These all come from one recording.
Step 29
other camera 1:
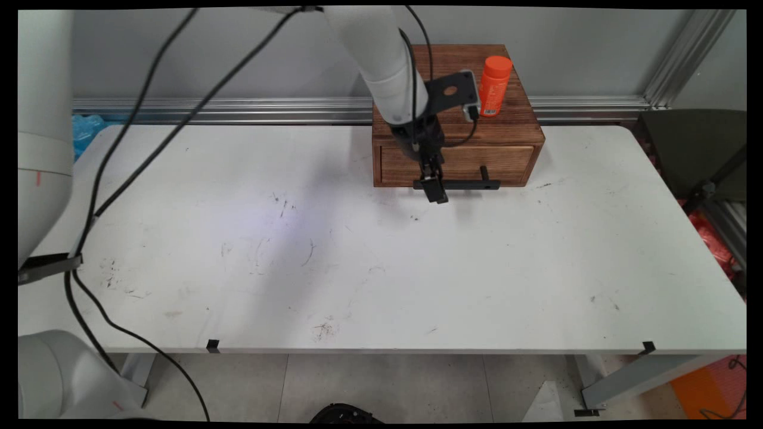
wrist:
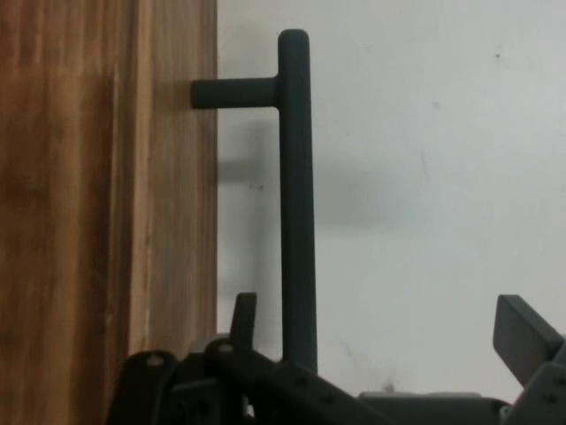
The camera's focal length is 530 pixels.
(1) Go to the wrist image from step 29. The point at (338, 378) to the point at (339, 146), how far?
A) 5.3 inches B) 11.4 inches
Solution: A)
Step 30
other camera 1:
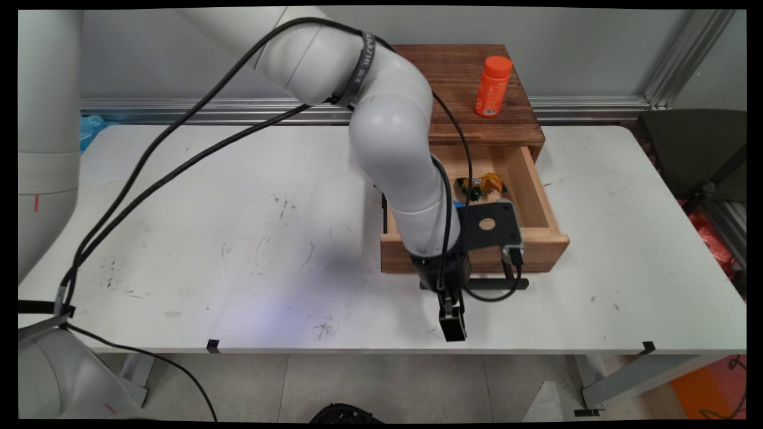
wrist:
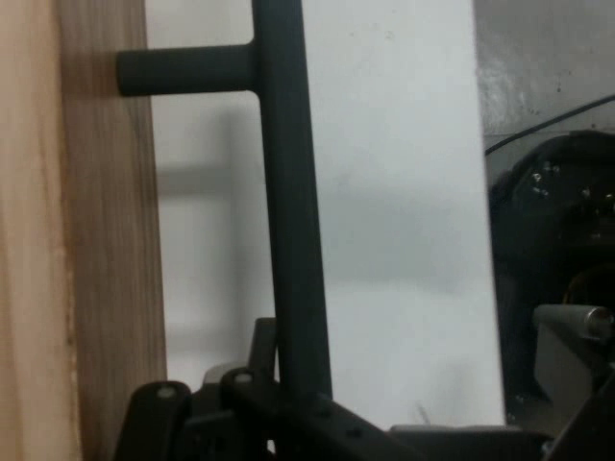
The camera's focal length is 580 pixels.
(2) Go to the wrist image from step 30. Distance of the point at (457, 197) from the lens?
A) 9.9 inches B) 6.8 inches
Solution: A)
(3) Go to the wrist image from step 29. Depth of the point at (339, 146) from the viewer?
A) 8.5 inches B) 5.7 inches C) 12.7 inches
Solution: C)
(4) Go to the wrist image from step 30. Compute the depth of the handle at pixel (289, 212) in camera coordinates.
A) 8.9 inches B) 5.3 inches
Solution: B)
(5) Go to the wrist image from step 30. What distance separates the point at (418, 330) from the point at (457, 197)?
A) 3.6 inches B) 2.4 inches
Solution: B)
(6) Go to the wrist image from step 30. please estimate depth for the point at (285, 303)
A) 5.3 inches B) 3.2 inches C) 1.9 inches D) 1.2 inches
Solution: A)
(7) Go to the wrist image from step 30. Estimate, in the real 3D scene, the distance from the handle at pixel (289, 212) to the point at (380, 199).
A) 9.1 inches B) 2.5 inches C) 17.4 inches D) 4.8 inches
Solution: D)
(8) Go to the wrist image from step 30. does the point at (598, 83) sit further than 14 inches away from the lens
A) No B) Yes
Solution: B)
